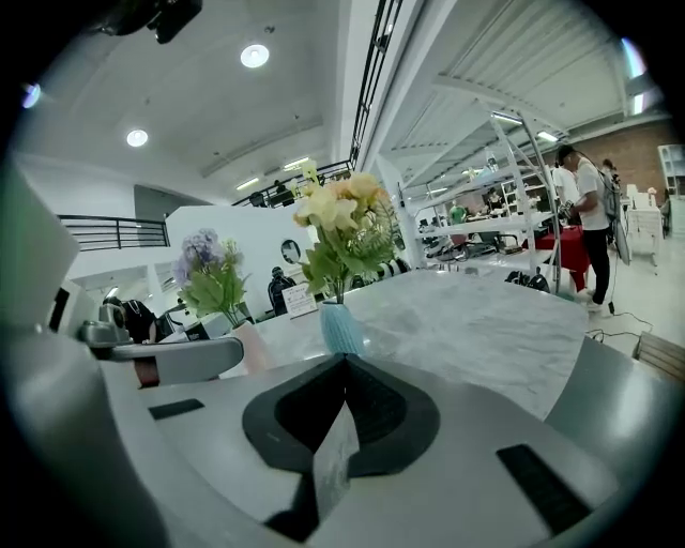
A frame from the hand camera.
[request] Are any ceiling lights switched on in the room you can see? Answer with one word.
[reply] Yes
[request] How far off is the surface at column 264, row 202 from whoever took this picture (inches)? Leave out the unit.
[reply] 194.3
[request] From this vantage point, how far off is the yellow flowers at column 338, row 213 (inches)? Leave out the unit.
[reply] 6.4
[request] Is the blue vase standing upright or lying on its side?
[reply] The blue vase is standing upright.
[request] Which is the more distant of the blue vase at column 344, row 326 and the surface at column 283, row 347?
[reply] surface at column 283, row 347
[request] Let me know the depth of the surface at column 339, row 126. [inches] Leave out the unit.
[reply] 169.7
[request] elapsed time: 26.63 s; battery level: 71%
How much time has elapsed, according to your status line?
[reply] The elapsed time is 26.63 s.
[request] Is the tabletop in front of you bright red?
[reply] No, the tabletop is whitish with a grey marbled pattern.
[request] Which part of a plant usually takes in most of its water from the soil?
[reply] The roots
